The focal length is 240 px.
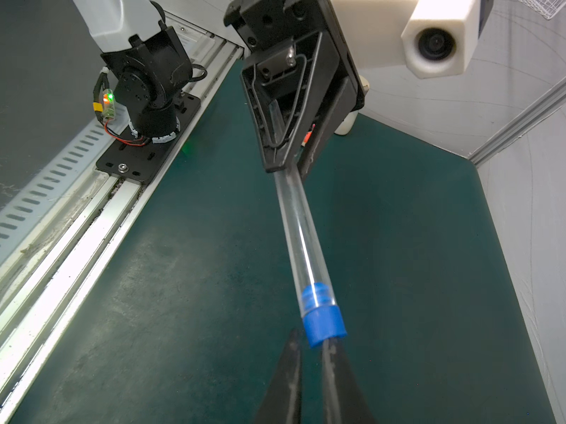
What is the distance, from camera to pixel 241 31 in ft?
0.543

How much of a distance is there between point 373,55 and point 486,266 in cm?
56.8

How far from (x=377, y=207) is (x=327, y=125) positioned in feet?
1.242

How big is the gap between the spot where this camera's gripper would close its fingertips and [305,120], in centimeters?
10.7

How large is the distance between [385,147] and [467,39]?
20.33 inches

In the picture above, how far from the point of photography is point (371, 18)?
0.448 feet

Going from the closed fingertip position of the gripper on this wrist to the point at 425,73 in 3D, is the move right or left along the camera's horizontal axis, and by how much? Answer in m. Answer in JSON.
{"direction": "right", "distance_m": 0.078}

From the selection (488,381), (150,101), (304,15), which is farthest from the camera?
(488,381)

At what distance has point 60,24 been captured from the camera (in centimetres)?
49.0

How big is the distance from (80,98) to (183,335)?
0.398 meters

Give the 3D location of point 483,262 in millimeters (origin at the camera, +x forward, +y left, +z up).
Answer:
(498, -458, -108)

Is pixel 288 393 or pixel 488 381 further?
pixel 488 381

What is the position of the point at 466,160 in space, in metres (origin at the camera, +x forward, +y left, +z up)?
(0.688, -0.578, 0.153)

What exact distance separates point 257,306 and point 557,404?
55.0 centimetres

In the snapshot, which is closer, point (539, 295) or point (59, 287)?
point (59, 287)

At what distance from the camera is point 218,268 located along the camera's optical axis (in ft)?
1.152

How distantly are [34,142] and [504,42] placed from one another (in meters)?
0.854

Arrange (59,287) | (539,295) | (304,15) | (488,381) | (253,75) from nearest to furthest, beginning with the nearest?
1. (304,15)
2. (253,75)
3. (59,287)
4. (488,381)
5. (539,295)

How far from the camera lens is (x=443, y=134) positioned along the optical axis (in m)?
0.636

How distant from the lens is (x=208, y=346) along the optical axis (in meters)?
0.305

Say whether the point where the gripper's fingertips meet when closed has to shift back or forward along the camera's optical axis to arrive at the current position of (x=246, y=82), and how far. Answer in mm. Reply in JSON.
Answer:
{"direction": "forward", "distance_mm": 70}

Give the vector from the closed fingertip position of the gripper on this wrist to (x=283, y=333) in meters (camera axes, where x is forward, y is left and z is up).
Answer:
(0.236, 0.008, -0.106)

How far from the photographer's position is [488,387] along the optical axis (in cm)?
36.5

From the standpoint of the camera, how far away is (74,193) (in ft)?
1.156

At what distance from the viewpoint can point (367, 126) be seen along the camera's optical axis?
619 mm

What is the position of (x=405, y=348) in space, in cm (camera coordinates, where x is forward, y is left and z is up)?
(36.2, -19.6, -20.1)
